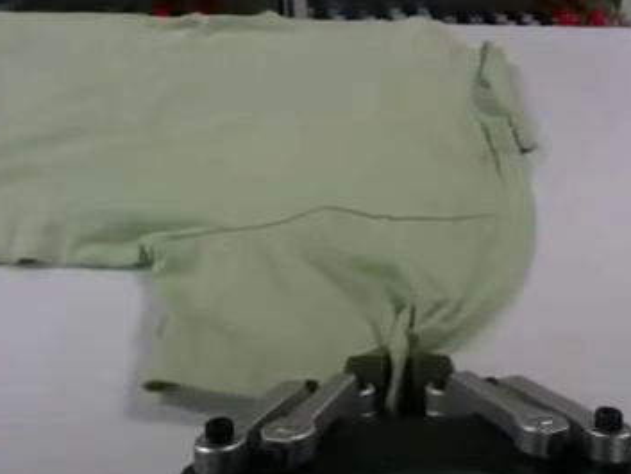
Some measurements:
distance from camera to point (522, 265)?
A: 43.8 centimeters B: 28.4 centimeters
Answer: B
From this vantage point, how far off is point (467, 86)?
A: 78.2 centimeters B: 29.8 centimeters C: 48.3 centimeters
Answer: C
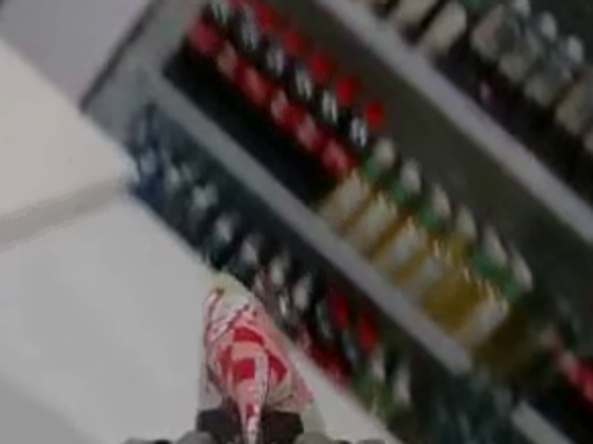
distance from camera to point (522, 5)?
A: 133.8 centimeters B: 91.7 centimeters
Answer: A
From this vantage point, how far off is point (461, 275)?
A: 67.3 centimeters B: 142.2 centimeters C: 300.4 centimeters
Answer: B
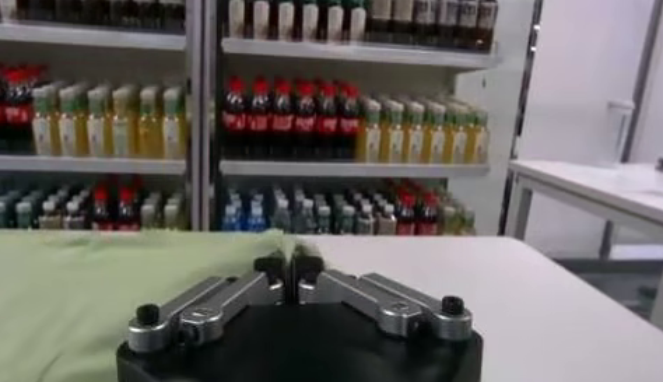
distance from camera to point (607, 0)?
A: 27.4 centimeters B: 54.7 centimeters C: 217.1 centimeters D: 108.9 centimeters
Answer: C
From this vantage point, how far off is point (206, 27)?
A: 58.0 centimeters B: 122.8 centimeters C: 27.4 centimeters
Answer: B
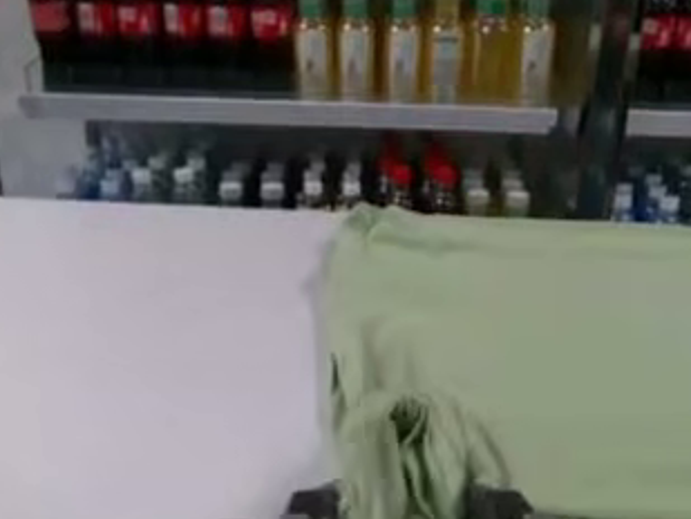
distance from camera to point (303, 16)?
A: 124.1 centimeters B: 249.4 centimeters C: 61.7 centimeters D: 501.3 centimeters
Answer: A
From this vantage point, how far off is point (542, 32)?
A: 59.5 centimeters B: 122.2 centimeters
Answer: B
